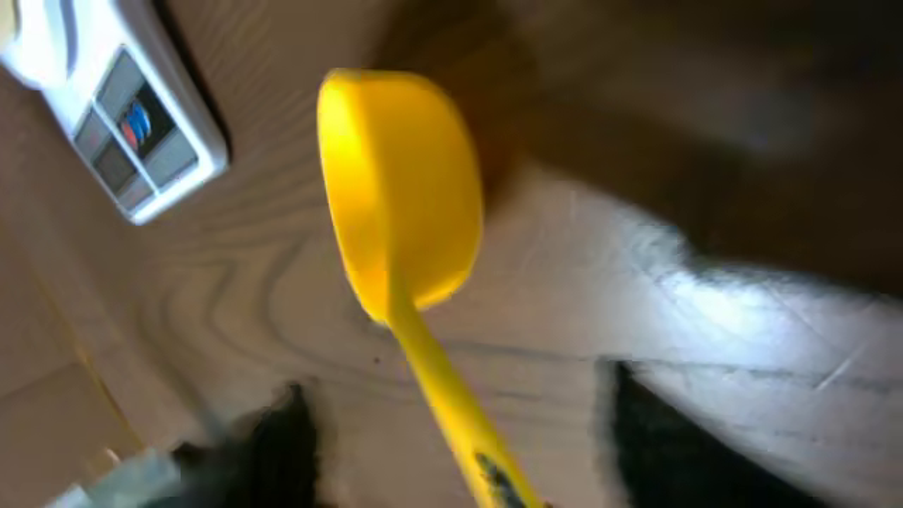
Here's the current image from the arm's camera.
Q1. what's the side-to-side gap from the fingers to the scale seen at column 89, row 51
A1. 17.0cm to the left

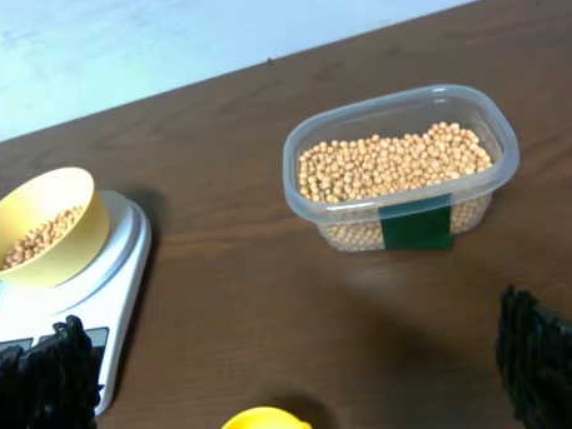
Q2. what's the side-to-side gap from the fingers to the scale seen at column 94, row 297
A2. 16.0cm to the left

